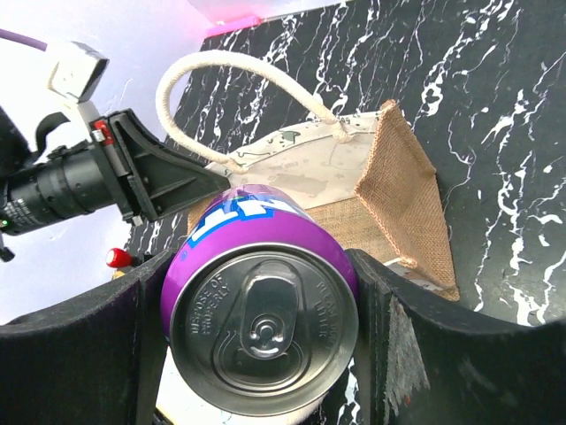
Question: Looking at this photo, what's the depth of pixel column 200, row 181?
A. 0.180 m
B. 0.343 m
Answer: B

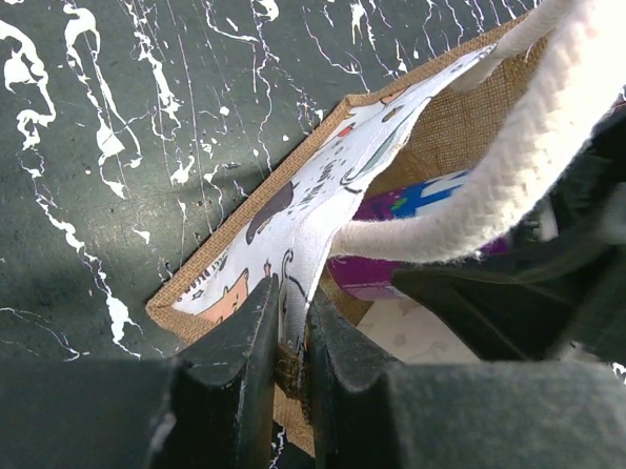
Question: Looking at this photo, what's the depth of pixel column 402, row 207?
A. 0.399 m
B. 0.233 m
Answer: B

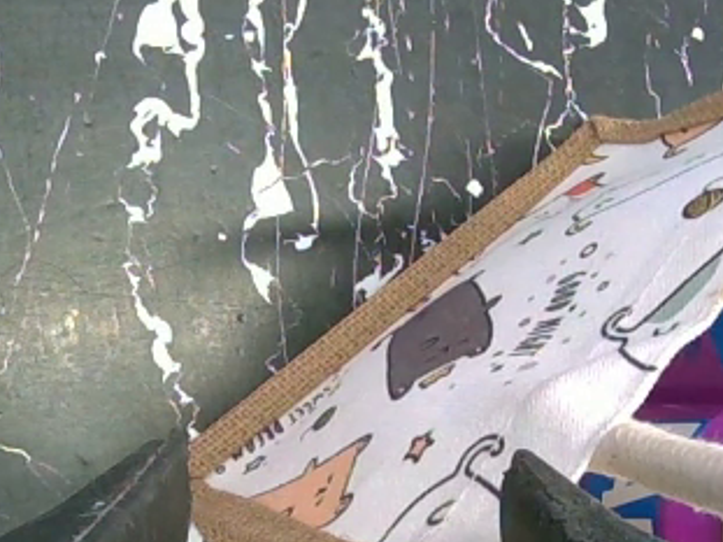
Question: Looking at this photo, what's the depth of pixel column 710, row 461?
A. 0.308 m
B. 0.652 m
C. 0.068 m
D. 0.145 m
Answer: D

